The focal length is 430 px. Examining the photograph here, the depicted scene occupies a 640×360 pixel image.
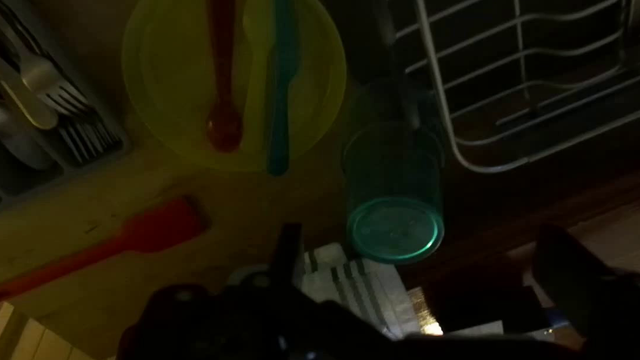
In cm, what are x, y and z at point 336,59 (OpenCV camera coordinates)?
(1.5, -10.6, 38.2)

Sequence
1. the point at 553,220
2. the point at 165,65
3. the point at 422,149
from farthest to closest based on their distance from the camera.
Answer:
the point at 165,65 > the point at 553,220 > the point at 422,149

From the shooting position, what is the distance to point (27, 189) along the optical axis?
0.38m

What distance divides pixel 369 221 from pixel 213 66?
20.8 centimetres

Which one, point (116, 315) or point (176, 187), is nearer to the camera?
point (176, 187)

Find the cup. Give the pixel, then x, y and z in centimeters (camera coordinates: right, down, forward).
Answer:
[394,227], at (4.6, 3.0, 26.6)

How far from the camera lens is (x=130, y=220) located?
465 millimetres

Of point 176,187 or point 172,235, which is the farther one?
point 172,235

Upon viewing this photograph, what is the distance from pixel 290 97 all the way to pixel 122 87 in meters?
0.15

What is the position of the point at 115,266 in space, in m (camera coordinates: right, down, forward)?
(-0.235, 0.100, 0.502)

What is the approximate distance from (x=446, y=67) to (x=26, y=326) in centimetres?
90.1

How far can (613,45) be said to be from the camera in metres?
0.37

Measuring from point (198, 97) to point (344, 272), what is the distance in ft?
0.67

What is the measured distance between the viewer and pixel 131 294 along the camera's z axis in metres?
0.53

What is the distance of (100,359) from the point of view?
59.6 cm

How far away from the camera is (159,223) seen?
1.548ft

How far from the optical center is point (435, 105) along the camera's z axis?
0.31m

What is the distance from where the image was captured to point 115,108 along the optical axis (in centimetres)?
39.2
